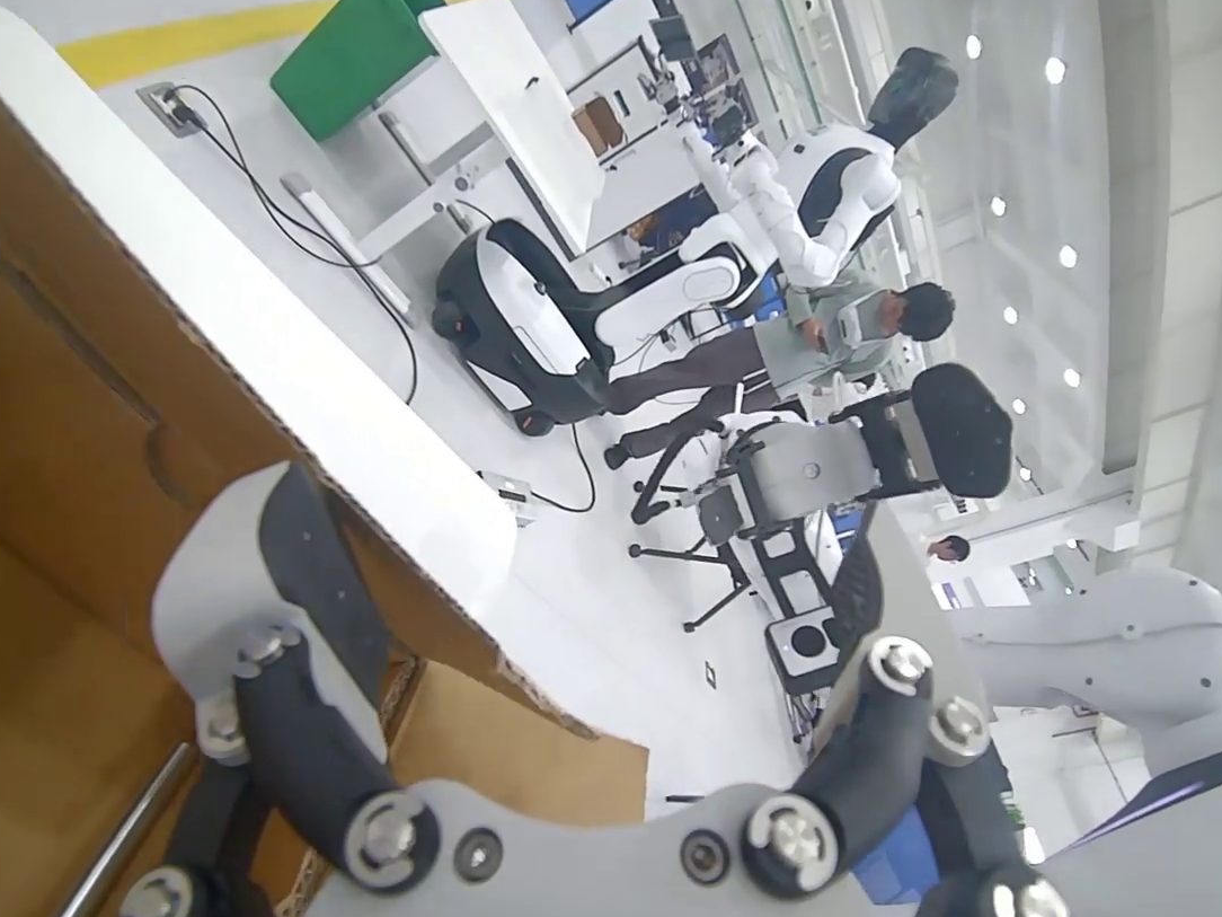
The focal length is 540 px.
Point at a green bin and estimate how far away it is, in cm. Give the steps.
Location: (370, 40)
Opposite edges: (324, 16), (401, 78)
Size in the image = √((401 - 324)² + (78 - 16)²) = 99 px
True size ≈ 24.0 cm
Depth = focal length · true size / size in the image = 540 · 24.0 / 99 = 130.9 cm
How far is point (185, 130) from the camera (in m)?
1.168
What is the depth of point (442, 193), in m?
1.335
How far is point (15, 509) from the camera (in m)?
0.221
